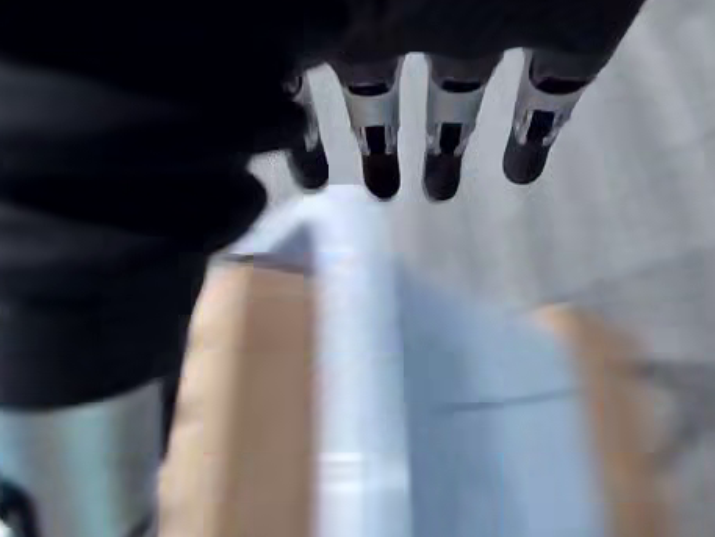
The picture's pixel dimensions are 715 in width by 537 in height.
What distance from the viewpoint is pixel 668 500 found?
22.55 inches

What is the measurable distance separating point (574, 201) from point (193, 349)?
2.153 feet

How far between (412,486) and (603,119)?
704 mm

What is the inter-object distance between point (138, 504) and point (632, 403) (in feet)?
1.970

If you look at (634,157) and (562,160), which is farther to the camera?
(562,160)

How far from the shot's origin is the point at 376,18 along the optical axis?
78 millimetres

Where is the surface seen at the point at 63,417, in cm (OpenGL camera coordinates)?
(-4.1, -2.1, -7.3)

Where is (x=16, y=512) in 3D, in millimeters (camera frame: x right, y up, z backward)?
(-50, -36, -77)

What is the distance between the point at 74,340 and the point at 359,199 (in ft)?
0.562

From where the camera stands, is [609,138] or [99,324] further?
[609,138]

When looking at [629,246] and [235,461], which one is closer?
[235,461]

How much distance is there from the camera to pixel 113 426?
7.8 centimetres

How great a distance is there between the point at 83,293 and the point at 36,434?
2.1 centimetres

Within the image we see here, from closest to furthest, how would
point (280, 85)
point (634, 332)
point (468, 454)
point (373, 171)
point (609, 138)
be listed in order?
point (280, 85), point (373, 171), point (468, 454), point (634, 332), point (609, 138)

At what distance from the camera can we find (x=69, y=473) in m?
0.077

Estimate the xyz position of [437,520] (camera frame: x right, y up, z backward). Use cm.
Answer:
(3.3, -10.4, -20.8)

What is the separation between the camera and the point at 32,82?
0.193ft

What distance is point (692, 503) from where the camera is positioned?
0.562 meters

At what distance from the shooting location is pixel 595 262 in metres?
0.692

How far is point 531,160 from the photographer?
181 mm

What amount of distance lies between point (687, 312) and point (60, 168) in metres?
0.706

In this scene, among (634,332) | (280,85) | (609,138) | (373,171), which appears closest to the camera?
(280,85)

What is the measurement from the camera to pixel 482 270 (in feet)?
2.723
